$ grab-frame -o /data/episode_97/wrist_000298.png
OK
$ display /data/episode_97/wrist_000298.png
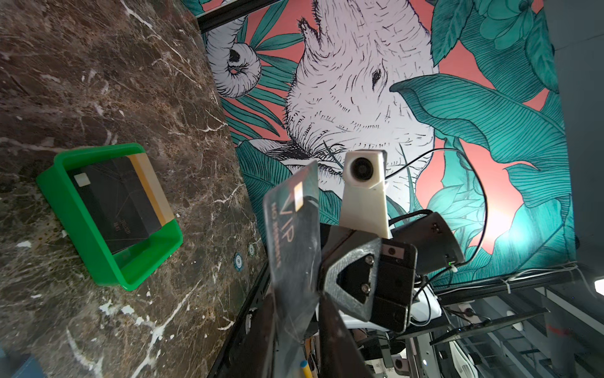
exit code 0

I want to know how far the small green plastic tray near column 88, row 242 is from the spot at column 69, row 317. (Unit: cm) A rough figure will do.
6 cm
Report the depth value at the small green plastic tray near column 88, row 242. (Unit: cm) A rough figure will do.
19 cm
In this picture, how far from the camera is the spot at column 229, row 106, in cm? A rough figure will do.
72 cm
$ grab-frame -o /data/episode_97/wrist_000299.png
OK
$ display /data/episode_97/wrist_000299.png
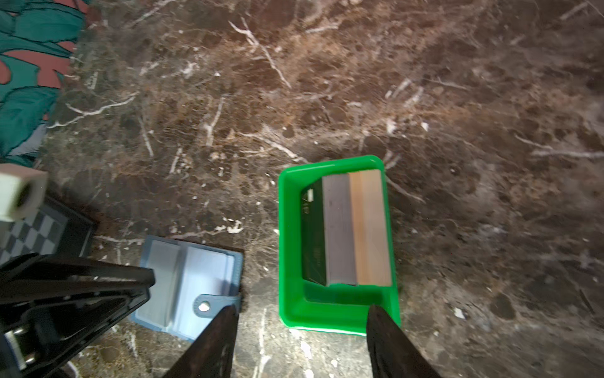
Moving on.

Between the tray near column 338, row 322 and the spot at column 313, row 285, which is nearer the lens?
the tray near column 338, row 322
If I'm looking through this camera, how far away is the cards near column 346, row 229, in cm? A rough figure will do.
17 cm
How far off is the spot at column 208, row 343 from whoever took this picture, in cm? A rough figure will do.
7 cm
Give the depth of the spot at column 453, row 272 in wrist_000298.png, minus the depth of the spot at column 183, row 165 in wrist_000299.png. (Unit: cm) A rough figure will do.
40 cm
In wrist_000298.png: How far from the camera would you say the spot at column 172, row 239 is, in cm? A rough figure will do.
28 cm
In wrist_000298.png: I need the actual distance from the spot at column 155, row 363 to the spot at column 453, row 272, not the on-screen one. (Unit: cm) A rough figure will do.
83 cm
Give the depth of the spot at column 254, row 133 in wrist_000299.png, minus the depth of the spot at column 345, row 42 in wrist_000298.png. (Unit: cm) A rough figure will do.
-38 cm
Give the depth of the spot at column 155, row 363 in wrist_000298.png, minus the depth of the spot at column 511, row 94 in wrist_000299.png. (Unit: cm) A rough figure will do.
6 cm
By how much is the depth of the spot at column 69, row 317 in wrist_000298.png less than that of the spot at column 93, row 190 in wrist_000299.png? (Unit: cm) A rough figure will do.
18 cm
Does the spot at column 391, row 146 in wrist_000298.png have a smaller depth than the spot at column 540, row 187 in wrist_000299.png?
no
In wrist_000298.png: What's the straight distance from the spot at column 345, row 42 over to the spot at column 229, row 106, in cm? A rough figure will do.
42 cm
